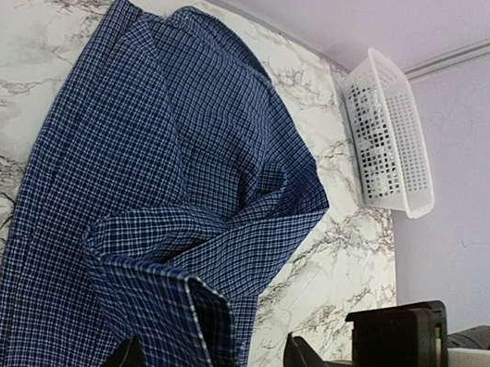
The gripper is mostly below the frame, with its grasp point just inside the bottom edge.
[INFO] the fabric located at (x=170, y=192) forward offset from the fingertips along the tool axis: 21 centimeters.
